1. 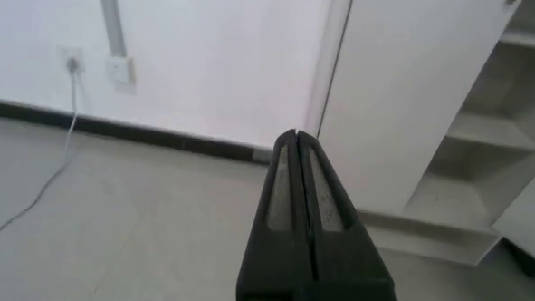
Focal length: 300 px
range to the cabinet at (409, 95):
47.0 cm
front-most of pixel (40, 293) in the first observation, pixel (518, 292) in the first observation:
pixel (40, 293) in the first observation
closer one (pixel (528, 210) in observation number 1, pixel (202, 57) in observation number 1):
pixel (528, 210) in observation number 1
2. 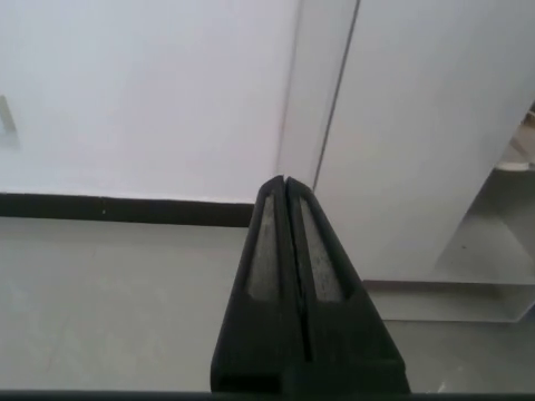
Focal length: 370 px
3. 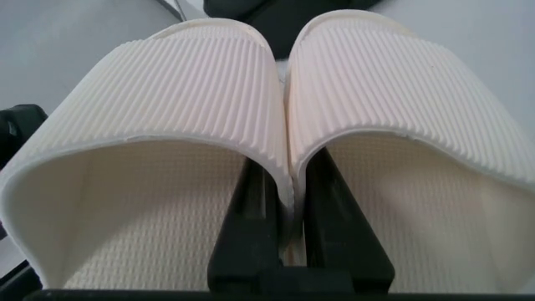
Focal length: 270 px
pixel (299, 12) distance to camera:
36.2 cm
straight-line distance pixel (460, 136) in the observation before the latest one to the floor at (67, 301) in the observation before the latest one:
62.9 cm
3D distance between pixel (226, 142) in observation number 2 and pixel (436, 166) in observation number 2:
35.0 cm
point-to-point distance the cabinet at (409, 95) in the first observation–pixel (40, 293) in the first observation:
74.9 cm
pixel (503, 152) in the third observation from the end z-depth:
62.1 cm
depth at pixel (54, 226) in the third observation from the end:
64.8 cm
